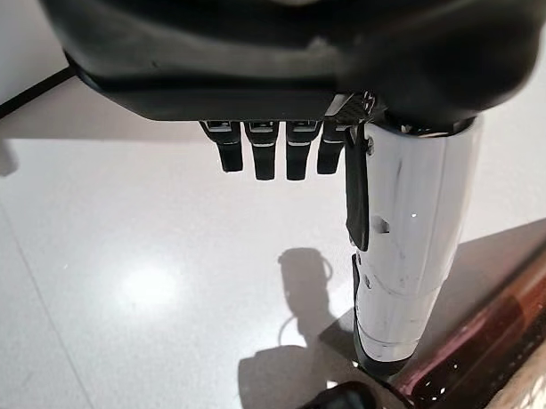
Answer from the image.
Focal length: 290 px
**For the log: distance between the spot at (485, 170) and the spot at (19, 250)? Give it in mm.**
1035 mm

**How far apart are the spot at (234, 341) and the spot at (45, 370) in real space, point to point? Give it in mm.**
360 mm

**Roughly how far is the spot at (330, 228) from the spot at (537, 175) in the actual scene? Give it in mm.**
456 mm

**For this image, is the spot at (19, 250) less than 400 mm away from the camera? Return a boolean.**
false

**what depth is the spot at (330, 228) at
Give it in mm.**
599 mm

